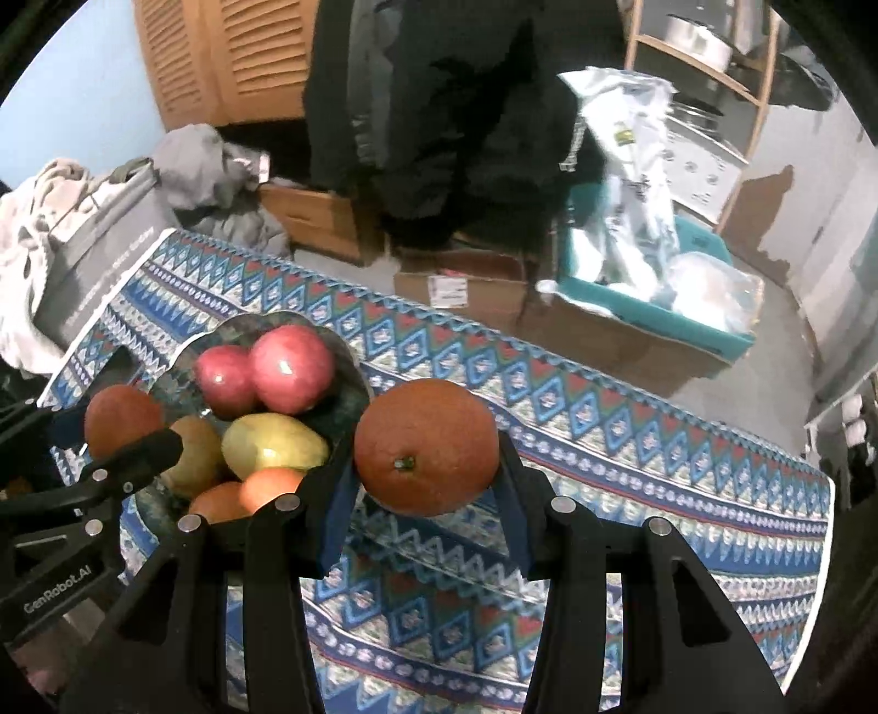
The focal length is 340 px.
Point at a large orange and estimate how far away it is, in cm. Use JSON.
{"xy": [425, 442], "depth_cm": 8.9}
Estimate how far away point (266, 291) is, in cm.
36.1
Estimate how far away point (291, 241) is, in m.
0.920
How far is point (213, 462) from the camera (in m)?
0.224
